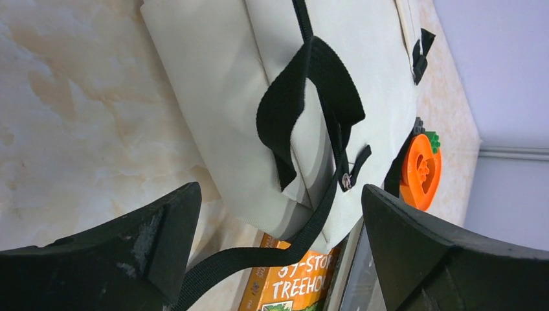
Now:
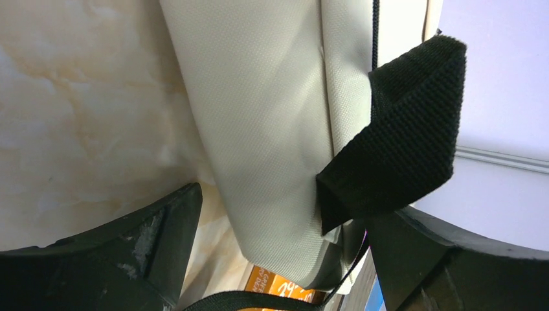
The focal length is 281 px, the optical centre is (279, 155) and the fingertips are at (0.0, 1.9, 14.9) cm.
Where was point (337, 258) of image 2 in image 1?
[308, 218]
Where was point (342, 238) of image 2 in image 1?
[310, 201]
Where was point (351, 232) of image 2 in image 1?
[317, 194]
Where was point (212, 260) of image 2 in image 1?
[220, 232]
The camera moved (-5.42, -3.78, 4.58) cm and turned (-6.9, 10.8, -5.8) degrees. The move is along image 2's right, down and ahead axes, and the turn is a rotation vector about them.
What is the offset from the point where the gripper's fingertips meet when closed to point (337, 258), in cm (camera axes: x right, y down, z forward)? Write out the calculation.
Same point in image 1: (308, 218)
Lens distortion: small
With the camera's turn undone = (308, 218) rotated by (6.9, -10.8, 5.8) degrees = (250, 183)
Disparity in x = 250 - 337 = -87 px
Pixels from centre = 250 - 279 = -29 px
Depth = (focal length * move right - pixels from centre * move ahead) / disparity = (281 * (-5.42) - (-29) * 4.58) / (-87) = (-1523.02 - (-132.82)) / (-87) = -1390.2 / (-87) = 16.0 cm
Right of the camera = (x - centre x) * depth / focal length = (337 - 279) * 16.0 / 281 = 3.3 cm
Down from the camera = (y - centre y) * depth / focal length = (258 - 155) * 16.0 / 281 = 5.9 cm
Offset = (right, down, depth) - fingertips = (3.3, 5.9, 16.0) - (0.0, 1.9, 14.9) = (3.3, 4.0, 1.1) cm
Is that point where the fingertips would close? no
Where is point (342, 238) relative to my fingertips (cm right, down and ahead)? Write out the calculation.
Same point in image 1: (310, 201)
Lens distortion: small
With the camera's turn undone = (310, 201) rotated by (6.9, -10.8, 5.8) degrees = (254, 167)
Disparity in x = 254 - 342 = -88 px
Pixels from centre = 254 - 279 = -25 px
Depth = (focal length * move right - pixels from centre * move ahead) / disparity = (281 * (-5.42) - (-25) * 4.58) / (-88) = (-1523.02 - (-114.5)) / (-88) = -1408.52 / (-88) = 16.0 cm
Right of the camera = (x - centre x) * depth / focal length = (342 - 279) * 16.0 / 281 = 3.6 cm
Down from the camera = (y - centre y) * depth / focal length = (238 - 155) * 16.0 / 281 = 4.7 cm
Offset = (right, down, depth) - fingertips = (3.6, 4.7, 16.0) - (0.0, 1.9, 14.9) = (3.6, 2.8, 1.1) cm
Is that point where the fingertips would close? no
